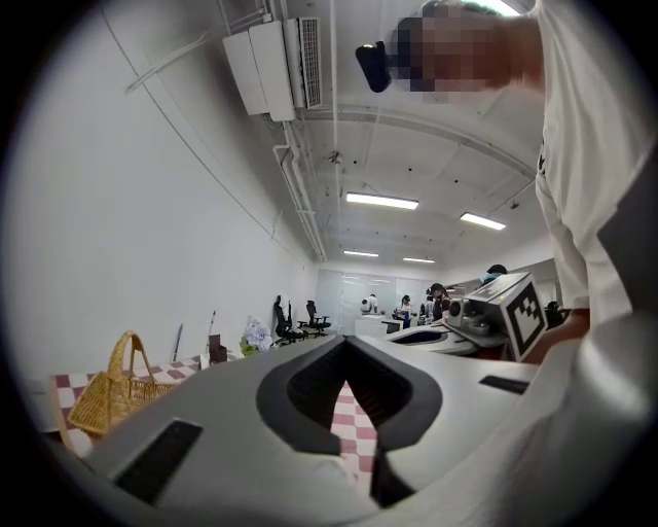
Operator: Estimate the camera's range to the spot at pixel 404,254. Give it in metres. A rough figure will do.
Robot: 4.53 m
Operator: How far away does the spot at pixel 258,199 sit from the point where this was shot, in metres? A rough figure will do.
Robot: 1.87 m
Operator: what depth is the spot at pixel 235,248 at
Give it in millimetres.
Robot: 1605 mm
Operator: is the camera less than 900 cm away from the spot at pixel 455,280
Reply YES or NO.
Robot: YES
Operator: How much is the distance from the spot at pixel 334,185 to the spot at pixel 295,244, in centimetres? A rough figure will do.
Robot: 149 cm
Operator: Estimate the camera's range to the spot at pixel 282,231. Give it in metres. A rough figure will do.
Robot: 2.68 m
